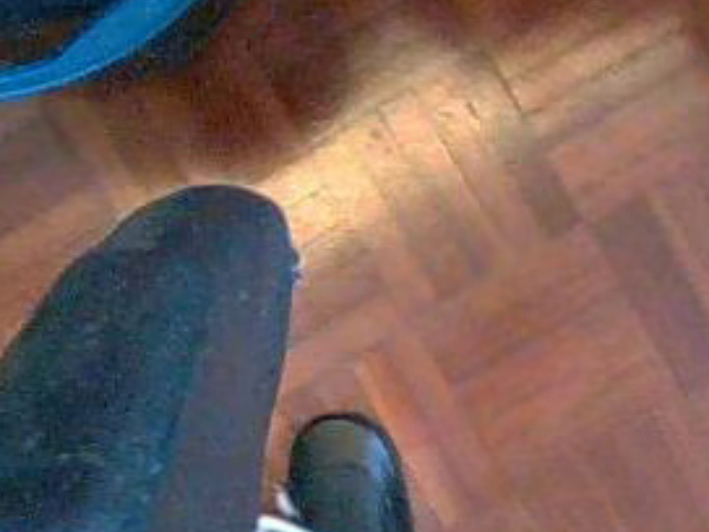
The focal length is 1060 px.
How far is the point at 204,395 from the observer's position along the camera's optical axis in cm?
7.1

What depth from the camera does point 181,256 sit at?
0.254 ft

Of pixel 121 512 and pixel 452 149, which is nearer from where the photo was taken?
pixel 121 512

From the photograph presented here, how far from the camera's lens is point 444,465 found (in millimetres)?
639

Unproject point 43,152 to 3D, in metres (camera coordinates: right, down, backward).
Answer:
(-0.183, -0.066, -0.676)

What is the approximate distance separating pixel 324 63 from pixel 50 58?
0.199m

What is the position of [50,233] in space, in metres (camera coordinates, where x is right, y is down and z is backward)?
(-0.180, -0.018, -0.676)

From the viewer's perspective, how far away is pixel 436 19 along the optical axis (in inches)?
25.29

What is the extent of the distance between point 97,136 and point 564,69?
0.282 meters

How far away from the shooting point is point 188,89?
66.3 cm

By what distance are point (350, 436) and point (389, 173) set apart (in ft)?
0.524

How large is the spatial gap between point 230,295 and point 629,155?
0.576 meters

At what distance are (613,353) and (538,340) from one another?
47 millimetres

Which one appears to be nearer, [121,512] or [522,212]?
[121,512]

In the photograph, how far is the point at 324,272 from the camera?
2.132ft

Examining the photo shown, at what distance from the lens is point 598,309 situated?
2.052ft

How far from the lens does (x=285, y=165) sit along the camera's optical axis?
654mm

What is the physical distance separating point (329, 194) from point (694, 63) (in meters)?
0.232

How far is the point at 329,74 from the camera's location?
0.652 metres

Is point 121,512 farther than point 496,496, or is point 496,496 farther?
point 496,496

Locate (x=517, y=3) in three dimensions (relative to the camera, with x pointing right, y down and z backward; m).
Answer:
(0.097, -0.155, -0.635)
